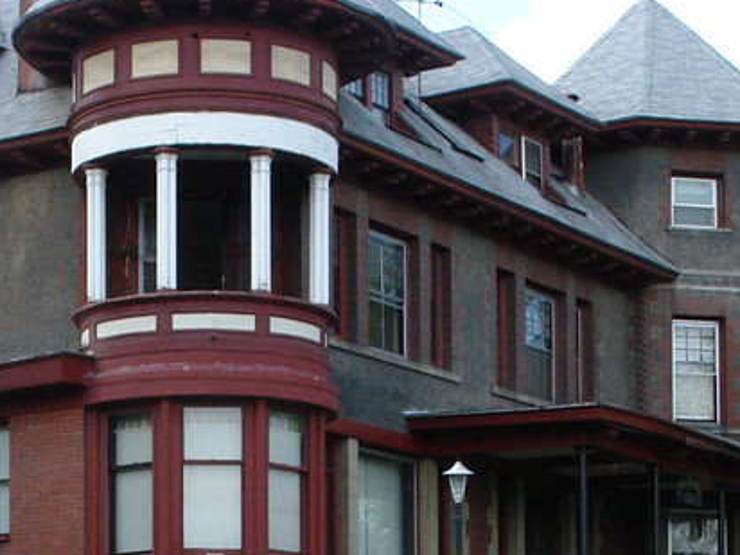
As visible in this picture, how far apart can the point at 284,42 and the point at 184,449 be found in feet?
18.5

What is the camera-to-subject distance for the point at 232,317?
30.1 meters

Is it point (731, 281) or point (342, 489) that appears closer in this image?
point (342, 489)

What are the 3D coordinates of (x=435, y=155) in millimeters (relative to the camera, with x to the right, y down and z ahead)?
(1003, -1885, 35859)

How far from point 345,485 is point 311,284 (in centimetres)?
316

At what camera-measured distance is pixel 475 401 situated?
36261mm

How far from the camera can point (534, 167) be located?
40785 millimetres

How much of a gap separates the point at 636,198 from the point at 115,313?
14.6m

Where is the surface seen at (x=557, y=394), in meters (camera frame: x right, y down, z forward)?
(3.14, 1.97, 39.12)

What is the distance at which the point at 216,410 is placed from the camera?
29.9 m

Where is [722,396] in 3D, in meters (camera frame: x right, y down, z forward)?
(6.27, 2.12, 41.73)

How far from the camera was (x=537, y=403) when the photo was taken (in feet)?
126

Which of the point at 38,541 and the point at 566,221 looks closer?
the point at 38,541

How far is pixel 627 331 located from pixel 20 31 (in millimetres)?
14207

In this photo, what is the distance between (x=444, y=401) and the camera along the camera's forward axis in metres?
35.3

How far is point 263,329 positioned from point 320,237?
176cm

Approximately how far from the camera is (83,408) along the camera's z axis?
30272 mm

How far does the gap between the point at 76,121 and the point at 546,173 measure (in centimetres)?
1208

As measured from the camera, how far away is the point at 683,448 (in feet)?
116

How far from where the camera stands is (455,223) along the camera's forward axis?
36.3 meters
